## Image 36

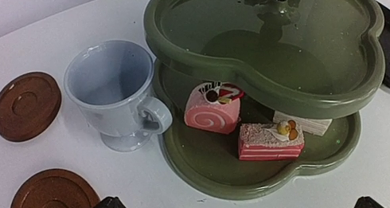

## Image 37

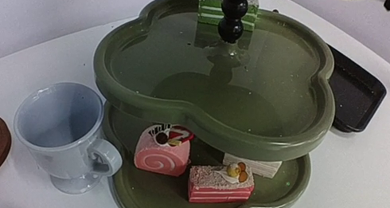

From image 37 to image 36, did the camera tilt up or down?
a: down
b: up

a

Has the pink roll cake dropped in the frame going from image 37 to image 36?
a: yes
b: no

b

